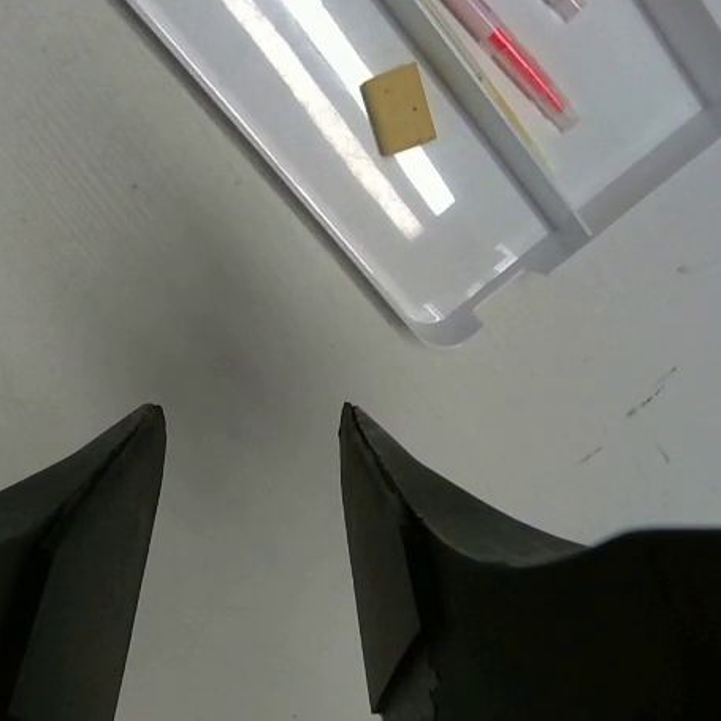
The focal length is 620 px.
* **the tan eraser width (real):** 1 inch.
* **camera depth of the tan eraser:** 10 inches.
